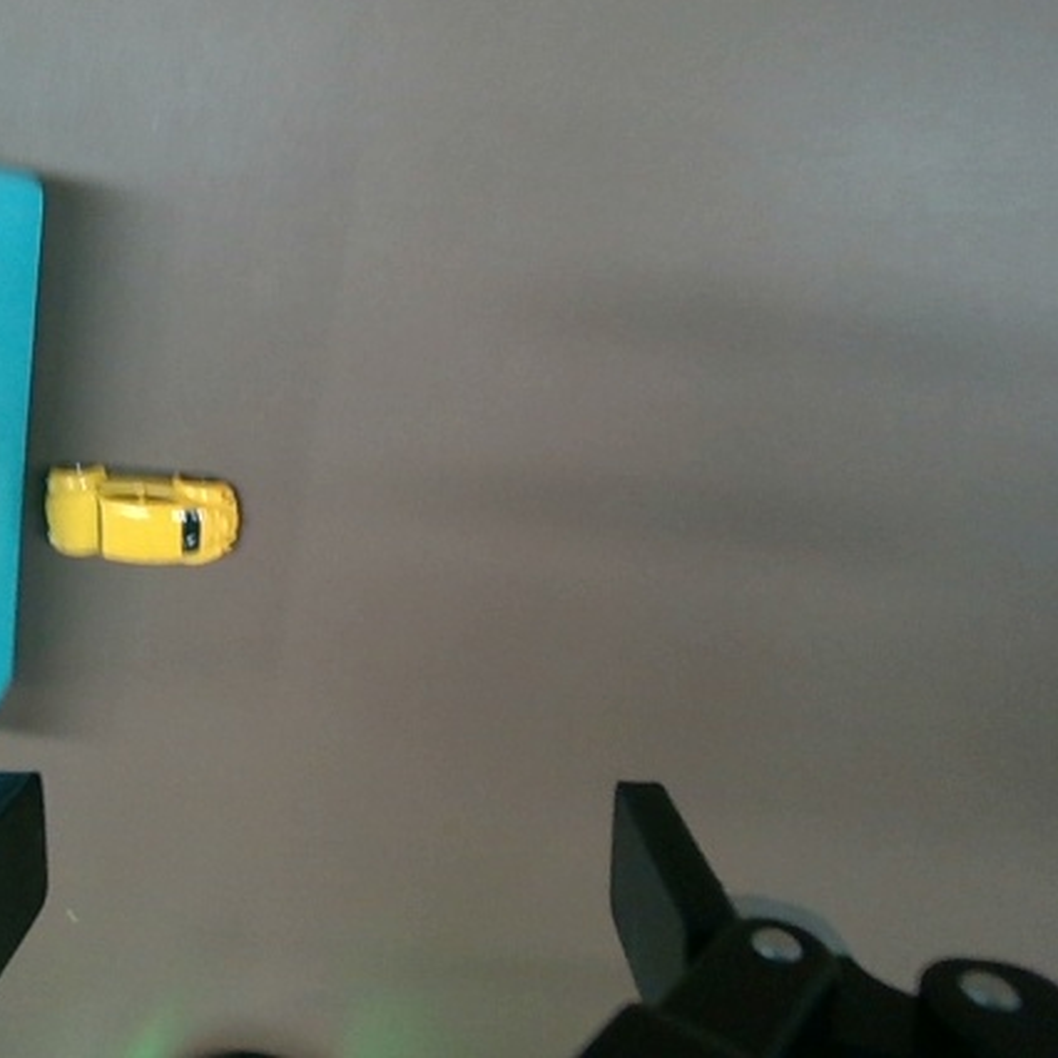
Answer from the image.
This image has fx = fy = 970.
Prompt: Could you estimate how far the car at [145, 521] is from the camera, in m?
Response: ~0.518 meters

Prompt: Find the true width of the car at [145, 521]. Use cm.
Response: ~4.7 centimeters

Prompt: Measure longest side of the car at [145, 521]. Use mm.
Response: ~108 millimeters

